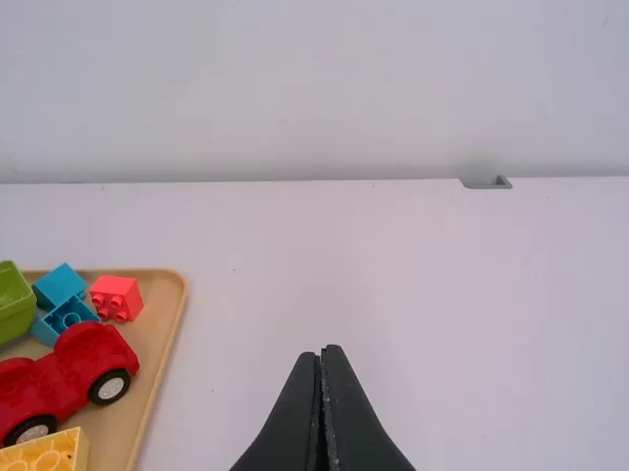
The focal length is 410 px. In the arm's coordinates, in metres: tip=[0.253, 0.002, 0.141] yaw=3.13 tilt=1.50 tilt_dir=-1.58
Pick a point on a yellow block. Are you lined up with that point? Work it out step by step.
Yellow block: at (37, 454)
Going straight down, the gripper lands: below the picture
Error right in the picture: about -0.164 m
Error up in the picture: about 0.070 m
Picture right, in the arm's axes = (cos(yaw), sin(yaw)) = (cos(3.13), sin(3.13)) = (-1.000, 0.012)
Picture up, in the arm's axes = (-sin(yaw), cos(yaw)) = (-0.012, -1.000)
Move = error right * picture right + error up * picture up = -0.164 * (-1.000, 0.012) + 0.070 * (-0.012, -1.000) = (0.163, -0.072) m
New position = tip + move = (0.253, 0.002) + (0.163, -0.072) = (0.416, -0.070) m
Length of the move = sqrt(0.163^2 + (-0.072)^2) = 0.178 m
Lined up (within 0.02 m)? 0.178 >= 0.02, so no
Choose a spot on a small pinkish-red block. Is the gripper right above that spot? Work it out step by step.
Small pinkish-red block: at (115, 298)
Going straight down, the gripper lands: below the picture
Error right in the picture: about -0.166 m
Error up in the picture: about 0.188 m
Picture right, in the arm's axes = (cos(yaw), sin(yaw)) = (cos(3.13), sin(3.13)) = (-1.000, 0.012)
Picture up, in the arm's axes = (-sin(yaw), cos(yaw)) = (-0.012, -1.000)
Move = error right * picture right + error up * picture up = -0.166 * (-1.000, 0.012) + 0.188 * (-0.012, -1.000) = (0.164, -0.190) m
New position = tip + move = (0.253, 0.002) + (0.164, -0.190) = (0.417, -0.188) m
Length of the move = sqrt(0.164^2 + (-0.190)^2) = 0.251 m
Lined up (within 0.02 m)? 0.251 >= 0.02, so no
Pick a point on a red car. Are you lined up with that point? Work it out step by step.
Red car: at (63, 378)
Going straight down, the gripper lands: below the picture
Error right in the picture: about -0.171 m
Error up in the picture: about 0.116 m
Picture right, in the arm's axes = (cos(yaw), sin(yaw)) = (cos(3.13), sin(3.13)) = (-1.000, 0.012)
Picture up, in the arm's axes = (-sin(yaw), cos(yaw)) = (-0.012, -1.000)
Move = error right * picture right + error up * picture up = -0.171 * (-1.000, 0.012) + 0.116 * (-0.012, -1.000) = (0.170, -0.118) m
New position = tip + move = (0.253, 0.002) + (0.170, -0.118) = (0.423, -0.116) m
Length of the move = sqrt(0.170^2 + (-0.118)^2) = 0.207 m
Lined up (within 0.02 m)? 0.207 >= 0.02, so no
